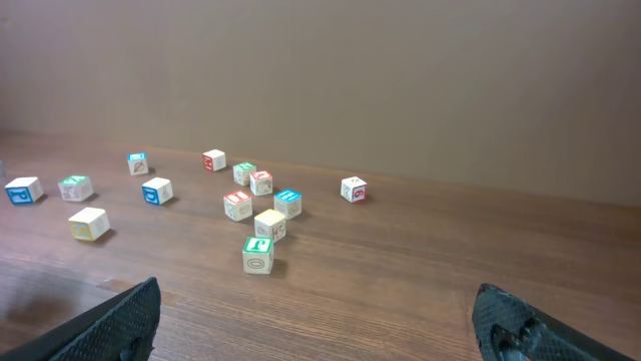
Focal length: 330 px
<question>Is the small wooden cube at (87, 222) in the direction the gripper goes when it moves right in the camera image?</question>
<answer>No.</answer>
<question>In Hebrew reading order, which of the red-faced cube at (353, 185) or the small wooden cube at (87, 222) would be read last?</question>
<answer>The small wooden cube.</answer>
